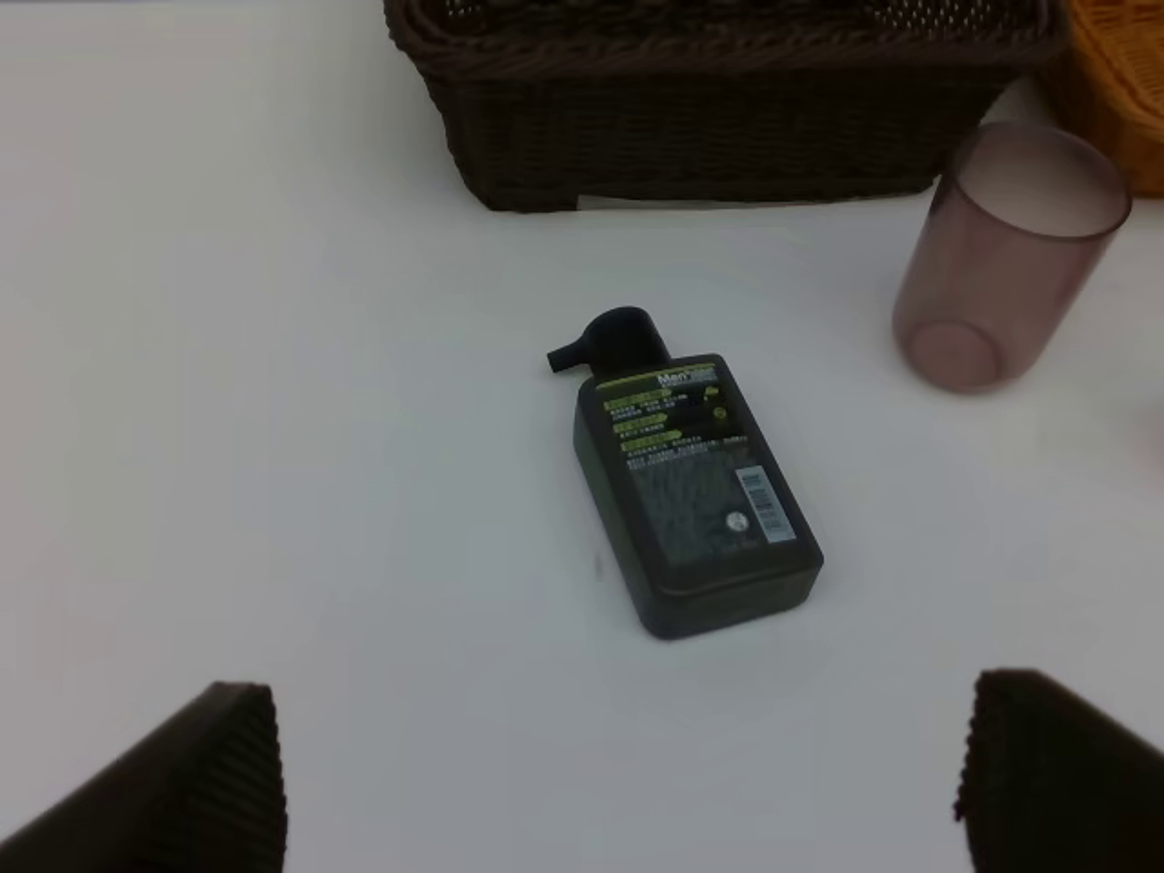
- Depth of the cup from the viewer?
Options: 0.69 m | 0.41 m
- 0.41 m
- What does the cup measure across?
Options: 0.13 m | 0.06 m | 0.27 m
- 0.06 m
- What's the grasp width for the dark green flask?
Options: 0.07 m | 0.13 m
- 0.07 m
- Guess the length of the cup.
Options: 0.11 m | 0.07 m
- 0.11 m
- Which is nearest the camera out of the dark basket and the dark green flask?
Options: the dark basket | the dark green flask
- the dark green flask
